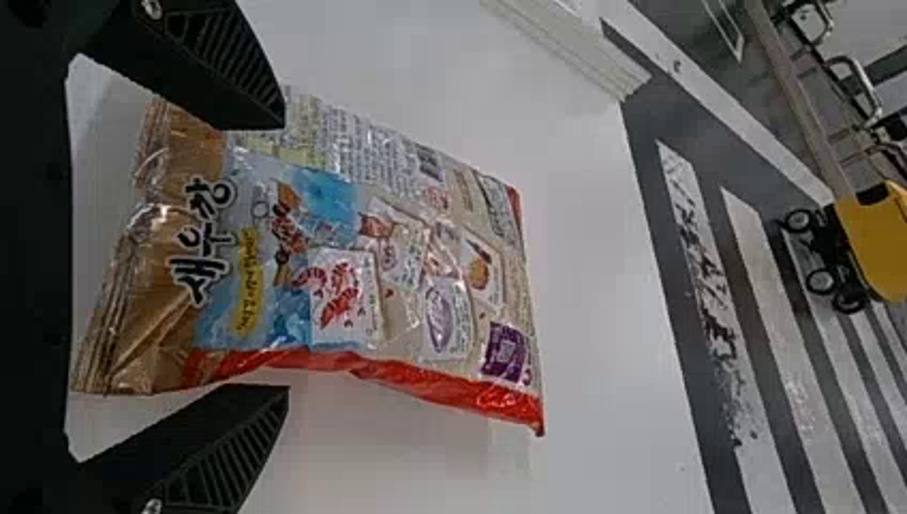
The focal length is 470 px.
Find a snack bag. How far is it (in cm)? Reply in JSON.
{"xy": [319, 249], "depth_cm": 18.0}
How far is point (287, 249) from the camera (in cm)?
17.7
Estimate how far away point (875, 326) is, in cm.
415.2
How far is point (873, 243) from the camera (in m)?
3.167
